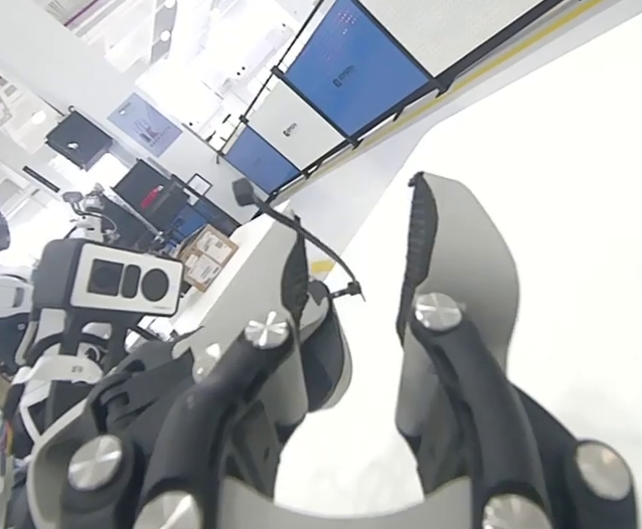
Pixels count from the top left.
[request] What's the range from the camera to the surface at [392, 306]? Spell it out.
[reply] Forty-five centimetres.
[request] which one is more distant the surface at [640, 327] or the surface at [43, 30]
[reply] The surface at [43, 30].
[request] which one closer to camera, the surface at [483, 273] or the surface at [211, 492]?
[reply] The surface at [211, 492].
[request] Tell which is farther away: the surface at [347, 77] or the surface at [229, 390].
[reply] The surface at [347, 77].
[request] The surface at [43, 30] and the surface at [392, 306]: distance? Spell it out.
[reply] Four hundred four centimetres.
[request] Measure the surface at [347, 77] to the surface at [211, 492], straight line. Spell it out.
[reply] Three hundred ten centimetres.
